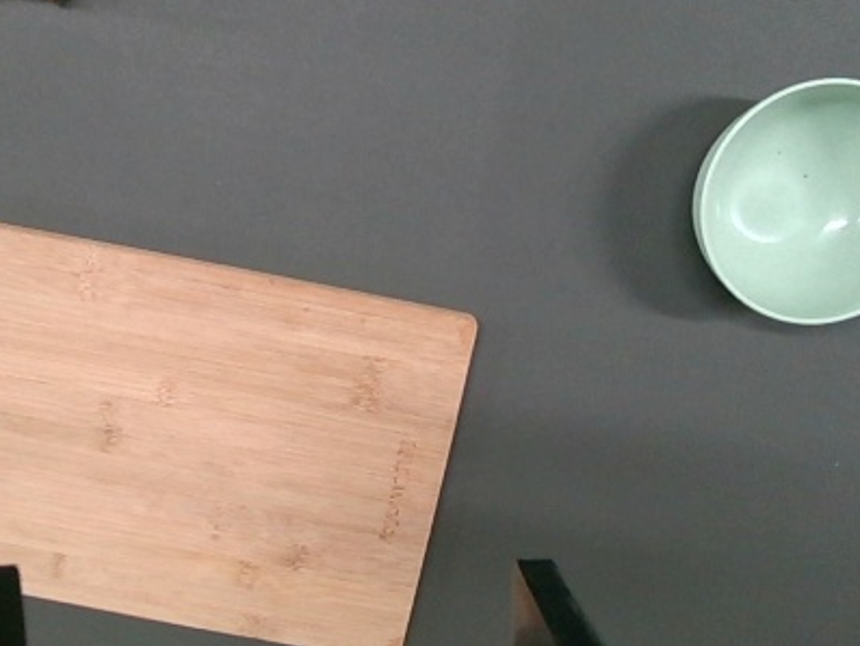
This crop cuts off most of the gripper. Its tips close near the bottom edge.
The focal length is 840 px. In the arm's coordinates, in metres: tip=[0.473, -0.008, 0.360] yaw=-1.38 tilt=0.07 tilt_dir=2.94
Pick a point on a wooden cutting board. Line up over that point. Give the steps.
Wooden cutting board: pixel (196, 443)
Going straight down, the gripper lands at: (324, 312)
Gap right in the picture ≈ -0.083 m
Gap up in the picture ≈ -0.083 m
Picture right, in the arm's axes = (cos(yaw), sin(yaw)) = (cos(-1.38), sin(-1.38)) = (0.190, -0.982)
Picture up, in the arm's axes = (-sin(yaw), cos(yaw)) = (0.982, 0.190)
Move = gap right × picture right + gap up × picture up = -0.083 × (0.190, -0.982) + (-0.083) × (0.982, 0.190) = (-0.097, 0.066) m
Goal = tip + move = (0.473, -0.008) + (-0.097, 0.066) = (0.376, 0.058) m
Distance to move = √((-0.097)² + 0.066²) = 0.117 m
Lined up before the move (within 0.02 m)? 0.117 ≥ 0.02, so no
